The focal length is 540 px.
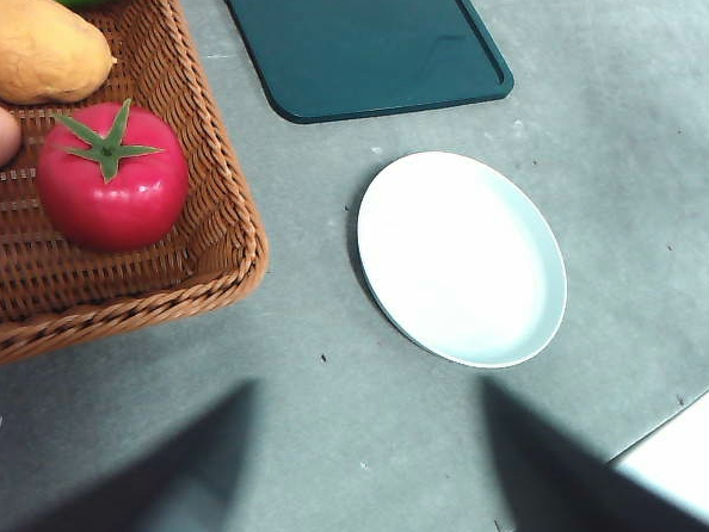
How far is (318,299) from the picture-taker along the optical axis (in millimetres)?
381

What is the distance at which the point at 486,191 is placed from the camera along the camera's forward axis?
475mm

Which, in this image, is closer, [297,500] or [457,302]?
[297,500]

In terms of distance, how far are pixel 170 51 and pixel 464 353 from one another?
0.290 meters

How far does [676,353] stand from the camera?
1.593 feet

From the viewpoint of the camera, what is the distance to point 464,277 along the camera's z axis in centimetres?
43.2

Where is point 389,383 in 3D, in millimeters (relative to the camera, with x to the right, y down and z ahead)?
(24, 81, 375)

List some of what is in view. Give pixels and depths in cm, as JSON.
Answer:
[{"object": "wicker basket", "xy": [223, 230], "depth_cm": 32.6}, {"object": "tomato", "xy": [112, 192], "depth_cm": 28.0}]

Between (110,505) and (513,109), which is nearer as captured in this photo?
(110,505)

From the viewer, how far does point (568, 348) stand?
0.443 meters

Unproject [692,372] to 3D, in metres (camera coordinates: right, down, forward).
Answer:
(0.304, 0.096, 0.482)

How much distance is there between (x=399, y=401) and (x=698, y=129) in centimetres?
56.0

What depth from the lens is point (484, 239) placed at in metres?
0.457

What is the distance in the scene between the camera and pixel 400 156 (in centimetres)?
46.6

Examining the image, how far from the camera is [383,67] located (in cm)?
49.9

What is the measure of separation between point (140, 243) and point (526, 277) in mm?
305

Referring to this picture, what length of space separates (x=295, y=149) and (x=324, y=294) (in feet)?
0.404

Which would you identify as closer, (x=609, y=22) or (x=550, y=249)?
(x=550, y=249)
